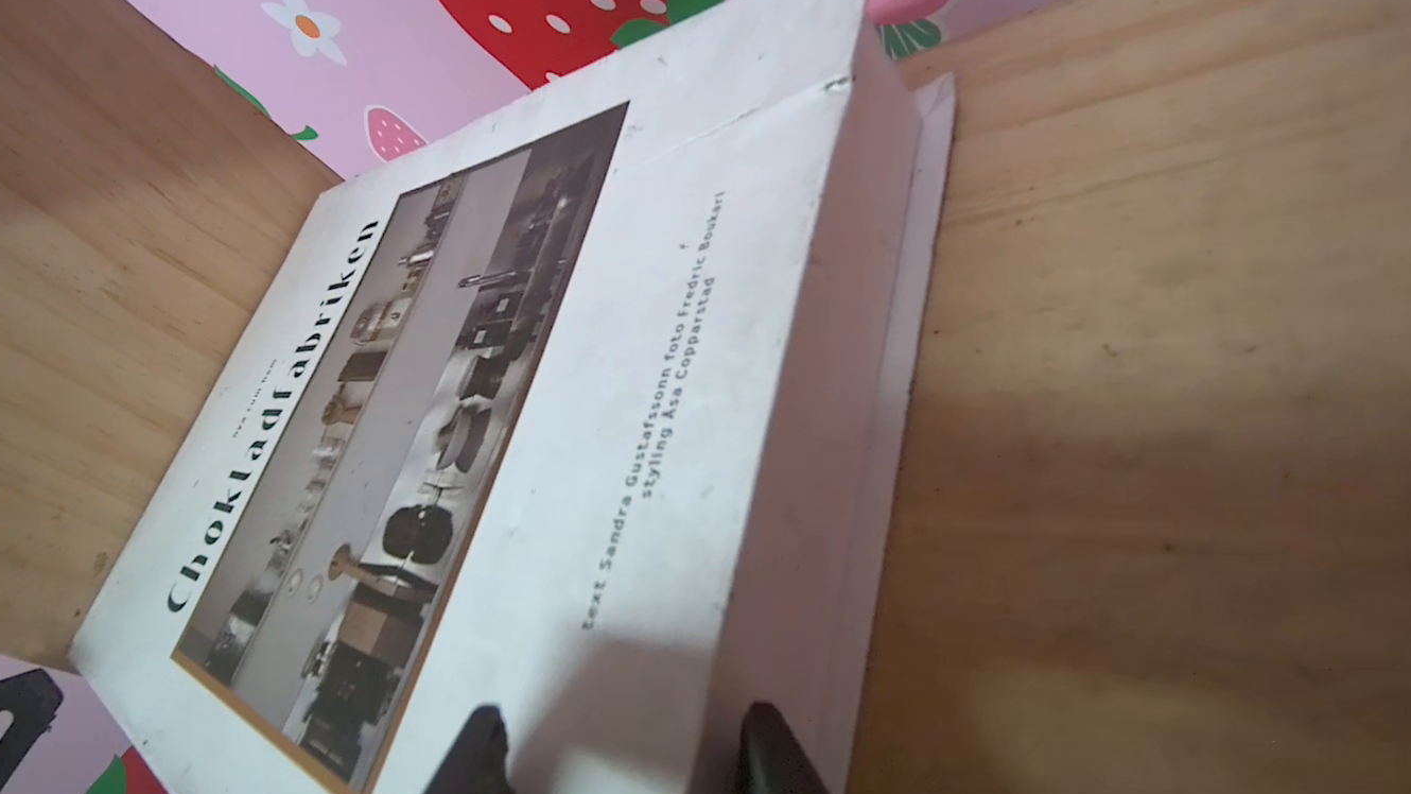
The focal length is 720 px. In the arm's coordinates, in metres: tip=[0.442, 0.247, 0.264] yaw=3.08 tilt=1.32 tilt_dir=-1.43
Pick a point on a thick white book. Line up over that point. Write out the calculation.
Thick white book: pixel (553, 381)
Spot straight below the gripper: (617, 752)
Offset right in the image: about -0.009 m
Offset up in the image: about 0.061 m
Image right, in the arm's axes = (cos(yaw), sin(yaw)) = (cos(3.08), sin(3.08)) = (-0.998, 0.062)
Image up, in the arm's axes = (-sin(yaw), cos(yaw)) = (-0.062, -0.998)
Move = offset right * image right + offset up * image up = -0.009 * (-0.998, 0.062) + 0.061 * (-0.062, -0.998) = (0.005, -0.061) m
Goal = tip + move = (0.442, 0.247) + (0.005, -0.061) = (0.447, 0.186) m
Distance to move = sqrt(0.005^2 + (-0.061)^2) = 0.061 m
Lined up already (within 0.02 m)? 0.061 >= 0.02, so no
